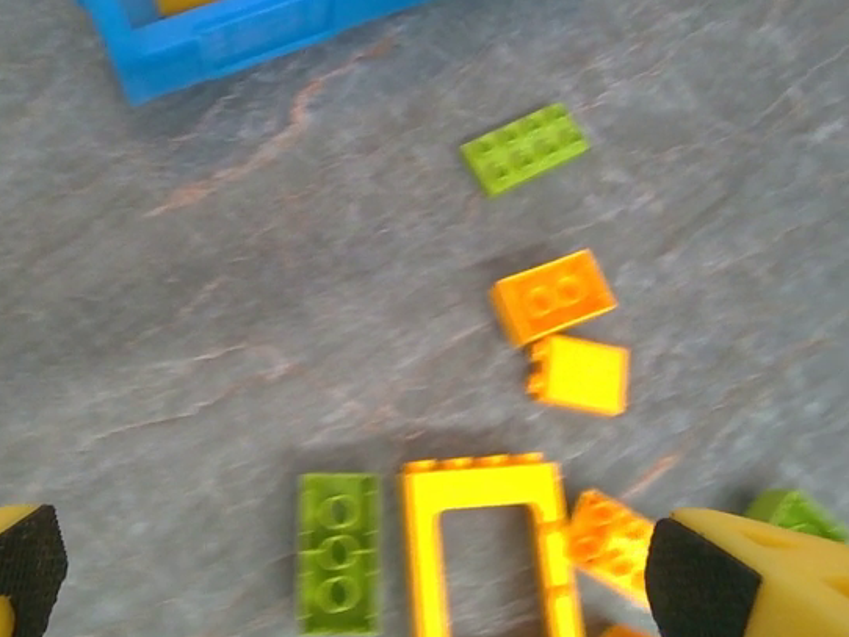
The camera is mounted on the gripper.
1. The orange brick @ (559, 295) should sit in the middle of the final image. Adding canvas is not allowed, only trimming: which side, left or right?
left
2. Pushing the green brick @ (541, 141) in a straight line until it touches the lime-green brick @ (788, 509): which way does the green brick @ (541, 141) travel in the camera's view, right or left?
right
3. If a conveyor moved the lime-green brick @ (788, 509) sideways until it reached the gripper, would it carry the lime-green brick @ (788, 509) left or right in the camera image?
left
4. Suppose the orange brick @ (559, 295) gets bumped leftward in the photo. Does that move it toward the centre?
yes
